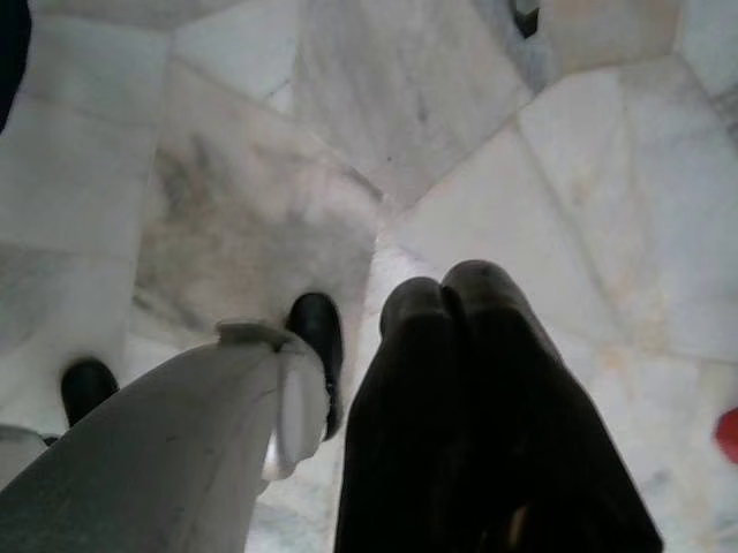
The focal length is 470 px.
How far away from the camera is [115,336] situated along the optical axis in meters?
0.628

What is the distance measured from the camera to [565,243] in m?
0.651

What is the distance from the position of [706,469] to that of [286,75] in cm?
81.4

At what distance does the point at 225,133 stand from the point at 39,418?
45.8 cm

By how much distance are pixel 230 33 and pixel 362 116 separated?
208 mm

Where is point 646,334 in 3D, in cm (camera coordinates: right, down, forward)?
(39.3, 9.0, 66.1)

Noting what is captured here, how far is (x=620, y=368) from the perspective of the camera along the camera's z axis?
66.4 cm

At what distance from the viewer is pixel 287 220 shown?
633 millimetres

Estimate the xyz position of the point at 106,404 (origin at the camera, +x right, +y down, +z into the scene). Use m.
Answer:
(-0.087, 0.045, 0.155)

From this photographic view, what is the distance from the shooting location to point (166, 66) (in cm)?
62.3

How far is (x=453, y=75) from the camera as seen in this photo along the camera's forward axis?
633mm

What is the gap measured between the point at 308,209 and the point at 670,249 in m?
0.510

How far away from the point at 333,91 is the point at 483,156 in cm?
22.1

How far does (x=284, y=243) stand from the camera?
0.634m

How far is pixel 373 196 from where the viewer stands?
63.6 cm

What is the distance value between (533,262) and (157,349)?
52.9cm

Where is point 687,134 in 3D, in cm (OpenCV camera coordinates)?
(44.4, -19.1, 64.9)

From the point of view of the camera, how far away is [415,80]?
63.2 centimetres
